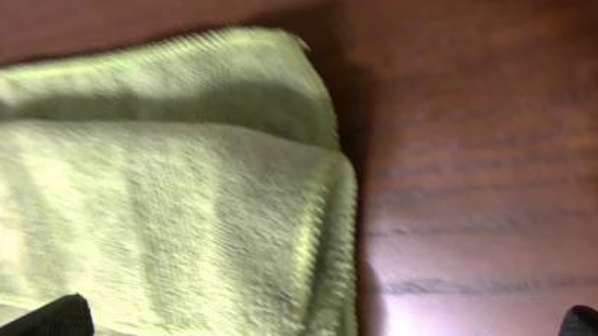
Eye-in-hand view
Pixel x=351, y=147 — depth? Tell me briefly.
Seen from the camera, pixel x=351, y=147 lies at a depth of 14.1 cm.
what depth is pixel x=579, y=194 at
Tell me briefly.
In this image, the depth of pixel x=579, y=194 is roughly 11.4 cm.
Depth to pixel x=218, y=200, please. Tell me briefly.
The camera is separated from pixel x=218, y=200 by 14.2 cm.
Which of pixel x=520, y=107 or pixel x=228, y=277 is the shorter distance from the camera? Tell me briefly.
The nearer to the camera, of pixel x=520, y=107 and pixel x=228, y=277, is pixel x=520, y=107.
